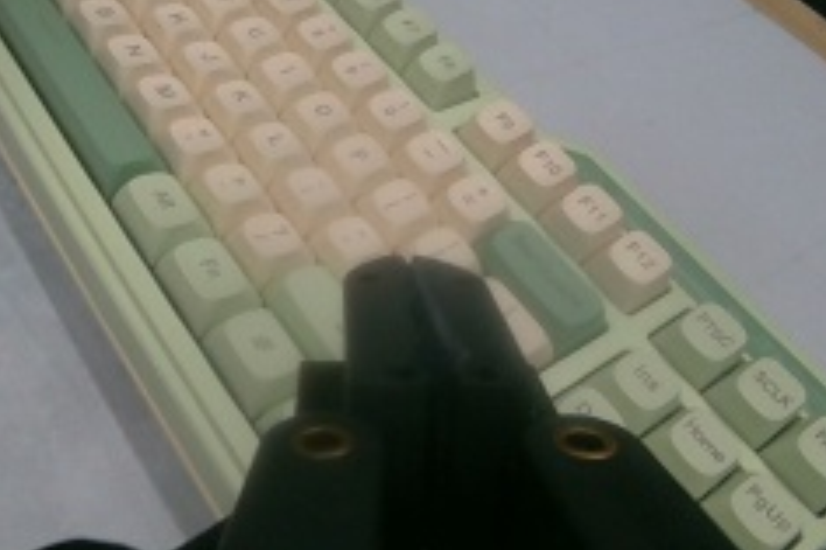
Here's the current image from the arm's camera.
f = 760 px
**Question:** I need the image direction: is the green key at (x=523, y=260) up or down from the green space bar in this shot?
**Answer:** Down

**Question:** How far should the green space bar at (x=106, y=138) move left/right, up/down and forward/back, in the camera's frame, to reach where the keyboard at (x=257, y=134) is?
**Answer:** 1.5 inches right; 0.1 inches up; 0.5 inches forward

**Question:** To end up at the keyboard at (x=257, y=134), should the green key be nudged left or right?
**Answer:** Left

